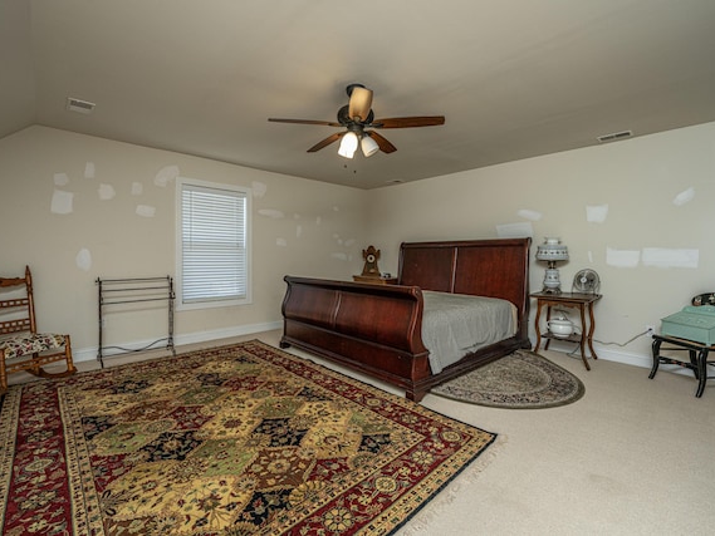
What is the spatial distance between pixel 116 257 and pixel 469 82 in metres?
4.09

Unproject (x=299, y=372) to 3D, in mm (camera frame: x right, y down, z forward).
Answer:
(-585, 1044, 3431)

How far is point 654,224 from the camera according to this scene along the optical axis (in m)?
3.74

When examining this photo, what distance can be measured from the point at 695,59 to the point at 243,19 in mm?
2834

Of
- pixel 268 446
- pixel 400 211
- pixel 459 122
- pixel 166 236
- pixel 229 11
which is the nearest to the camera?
pixel 229 11

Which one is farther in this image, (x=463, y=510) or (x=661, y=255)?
(x=661, y=255)

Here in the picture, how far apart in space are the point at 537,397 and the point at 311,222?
13.7 ft

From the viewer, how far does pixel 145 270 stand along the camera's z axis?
414cm

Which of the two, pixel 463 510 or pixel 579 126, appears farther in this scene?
pixel 579 126

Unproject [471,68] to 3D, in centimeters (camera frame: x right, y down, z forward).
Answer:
(78, -137, 238)

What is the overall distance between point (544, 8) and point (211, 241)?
429cm

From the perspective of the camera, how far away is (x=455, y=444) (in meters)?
2.17

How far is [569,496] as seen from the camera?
5.79 feet

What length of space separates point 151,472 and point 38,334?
2347mm

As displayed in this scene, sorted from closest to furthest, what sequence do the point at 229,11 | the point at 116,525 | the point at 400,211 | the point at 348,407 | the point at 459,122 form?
the point at 116,525
the point at 229,11
the point at 348,407
the point at 459,122
the point at 400,211

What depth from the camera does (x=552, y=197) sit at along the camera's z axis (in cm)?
443

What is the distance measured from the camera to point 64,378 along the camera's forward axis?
3.17 meters

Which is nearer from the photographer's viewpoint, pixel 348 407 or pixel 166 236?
pixel 348 407

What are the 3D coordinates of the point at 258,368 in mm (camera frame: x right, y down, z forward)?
(-1031, 1037, 3524)

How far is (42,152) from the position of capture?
340 cm

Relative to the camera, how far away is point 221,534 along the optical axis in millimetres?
1463

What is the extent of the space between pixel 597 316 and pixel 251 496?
4.19 m

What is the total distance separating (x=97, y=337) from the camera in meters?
3.80
